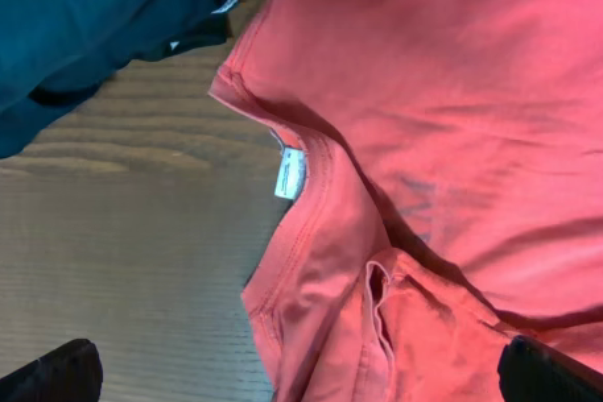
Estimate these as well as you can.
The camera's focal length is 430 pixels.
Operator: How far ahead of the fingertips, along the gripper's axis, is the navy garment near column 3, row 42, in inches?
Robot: About 5 inches
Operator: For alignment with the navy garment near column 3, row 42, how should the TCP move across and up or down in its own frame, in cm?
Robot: Left by 13 centimetres and up by 6 centimetres
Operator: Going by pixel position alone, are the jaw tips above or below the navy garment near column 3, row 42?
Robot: Below
